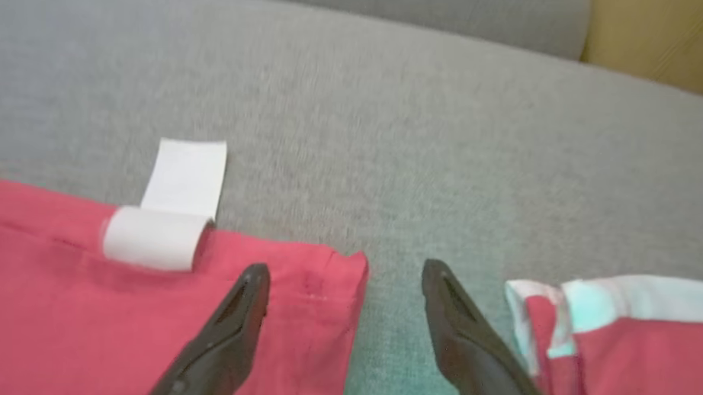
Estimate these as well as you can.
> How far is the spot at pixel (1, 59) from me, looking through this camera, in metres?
0.163 metres
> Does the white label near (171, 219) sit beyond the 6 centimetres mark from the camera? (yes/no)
Yes
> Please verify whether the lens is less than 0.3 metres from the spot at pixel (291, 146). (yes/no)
Yes
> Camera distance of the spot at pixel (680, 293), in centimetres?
11.0 centimetres
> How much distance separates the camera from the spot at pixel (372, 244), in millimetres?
135 millimetres
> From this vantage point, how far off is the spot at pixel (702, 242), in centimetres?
16.8 centimetres
